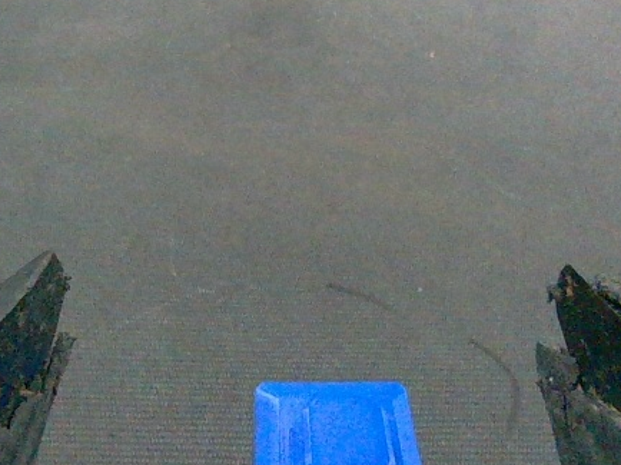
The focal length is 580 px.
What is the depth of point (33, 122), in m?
0.38
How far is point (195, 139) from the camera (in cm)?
37.1
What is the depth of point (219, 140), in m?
0.37
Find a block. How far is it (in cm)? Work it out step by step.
Pixel: (338, 432)
Opposite edges: (253, 431), (414, 431)
Span in pixels = 414 - 253 = 161 px
Real span: about 4.3 cm
Depth = focal length * real span / span in pixels = 580 * 4.3 / 161 = 15.5 cm
